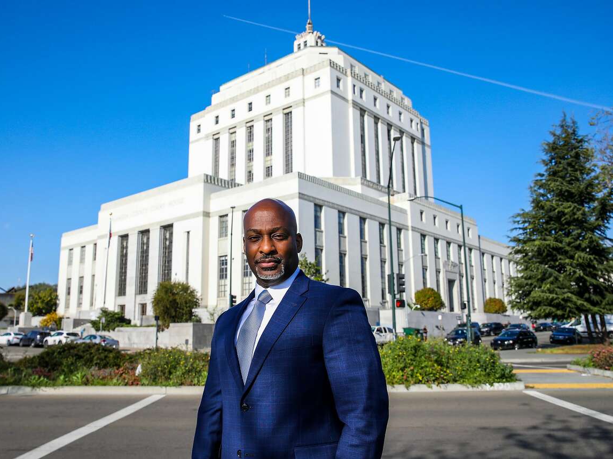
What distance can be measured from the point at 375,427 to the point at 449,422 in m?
7.52

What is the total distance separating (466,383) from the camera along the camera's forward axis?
13.0 meters

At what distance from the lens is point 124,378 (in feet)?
45.4

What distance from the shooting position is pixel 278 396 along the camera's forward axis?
211 centimetres

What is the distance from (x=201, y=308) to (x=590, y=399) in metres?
41.8

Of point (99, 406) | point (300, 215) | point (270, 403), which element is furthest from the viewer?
point (300, 215)

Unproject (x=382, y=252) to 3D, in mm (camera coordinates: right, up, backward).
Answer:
(8566, -2579, -55941)

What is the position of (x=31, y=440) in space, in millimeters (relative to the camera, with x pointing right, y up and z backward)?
(-4274, -3280, -7665)

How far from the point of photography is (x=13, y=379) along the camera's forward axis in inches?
533

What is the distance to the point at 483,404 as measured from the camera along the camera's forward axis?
1064cm

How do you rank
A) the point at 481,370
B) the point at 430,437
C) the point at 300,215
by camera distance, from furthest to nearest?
1. the point at 300,215
2. the point at 481,370
3. the point at 430,437

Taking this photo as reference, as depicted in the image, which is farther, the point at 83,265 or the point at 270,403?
the point at 83,265

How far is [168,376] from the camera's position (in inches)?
543

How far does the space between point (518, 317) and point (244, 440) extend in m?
82.8

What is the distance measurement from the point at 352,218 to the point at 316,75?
23.6 metres

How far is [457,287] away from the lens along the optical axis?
2664 inches

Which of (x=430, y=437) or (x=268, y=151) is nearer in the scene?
(x=430, y=437)

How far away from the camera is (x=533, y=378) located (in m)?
15.6

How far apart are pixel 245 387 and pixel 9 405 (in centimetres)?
1133

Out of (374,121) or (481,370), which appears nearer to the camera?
(481,370)

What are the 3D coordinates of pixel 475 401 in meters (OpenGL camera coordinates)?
(3.74, -3.81, -11.00)

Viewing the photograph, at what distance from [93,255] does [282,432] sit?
74.6 meters

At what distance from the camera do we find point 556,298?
29319 millimetres
